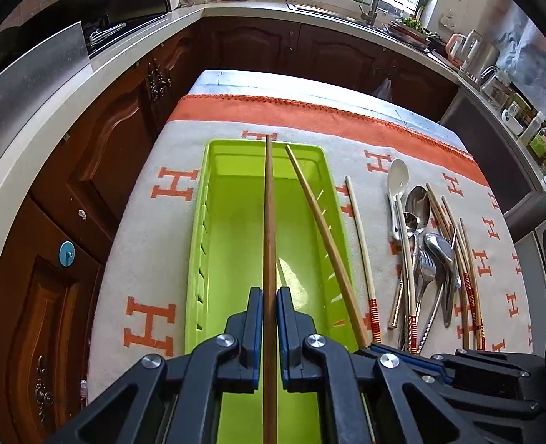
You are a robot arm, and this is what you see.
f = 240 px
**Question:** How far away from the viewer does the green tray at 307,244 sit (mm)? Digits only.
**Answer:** 222

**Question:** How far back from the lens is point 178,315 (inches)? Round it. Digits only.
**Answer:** 7

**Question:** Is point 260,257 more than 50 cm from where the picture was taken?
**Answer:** No.

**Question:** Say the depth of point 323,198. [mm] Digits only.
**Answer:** 220

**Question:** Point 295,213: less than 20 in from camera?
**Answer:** Yes.

